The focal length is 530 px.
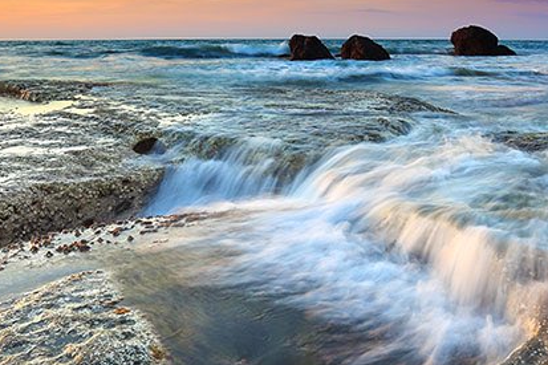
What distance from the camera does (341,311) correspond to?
3.66 meters

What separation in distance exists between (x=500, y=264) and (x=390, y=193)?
1.95 m

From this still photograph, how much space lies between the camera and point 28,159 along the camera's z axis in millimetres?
6748

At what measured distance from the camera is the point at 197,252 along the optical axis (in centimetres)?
454

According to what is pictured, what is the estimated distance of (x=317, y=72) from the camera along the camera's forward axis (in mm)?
24732

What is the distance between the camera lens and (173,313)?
3.43 metres

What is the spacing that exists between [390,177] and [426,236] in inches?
68.8

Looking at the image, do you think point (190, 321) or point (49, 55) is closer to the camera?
point (190, 321)

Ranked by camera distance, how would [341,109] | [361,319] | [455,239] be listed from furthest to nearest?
[341,109], [455,239], [361,319]

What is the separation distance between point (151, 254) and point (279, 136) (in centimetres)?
437

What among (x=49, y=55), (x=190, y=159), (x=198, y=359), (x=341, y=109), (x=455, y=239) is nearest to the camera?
(x=198, y=359)

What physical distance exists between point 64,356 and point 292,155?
4.92 metres

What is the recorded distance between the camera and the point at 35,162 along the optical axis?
663 centimetres

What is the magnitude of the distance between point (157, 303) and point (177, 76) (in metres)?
19.6

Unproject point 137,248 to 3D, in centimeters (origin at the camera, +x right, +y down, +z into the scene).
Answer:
(-115, 55, 447)

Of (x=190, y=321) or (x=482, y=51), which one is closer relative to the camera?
(x=190, y=321)

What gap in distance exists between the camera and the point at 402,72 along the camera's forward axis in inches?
1016

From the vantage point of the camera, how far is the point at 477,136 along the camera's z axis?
8820 millimetres

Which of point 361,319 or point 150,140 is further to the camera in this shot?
point 150,140

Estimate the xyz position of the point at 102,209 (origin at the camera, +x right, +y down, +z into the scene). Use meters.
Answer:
(-1.92, 0.29, 5.92)

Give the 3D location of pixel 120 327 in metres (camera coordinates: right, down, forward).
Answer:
(-0.89, 0.83, 3.10)

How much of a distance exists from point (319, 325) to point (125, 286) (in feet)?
4.41

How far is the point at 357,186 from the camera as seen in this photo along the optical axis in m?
6.20
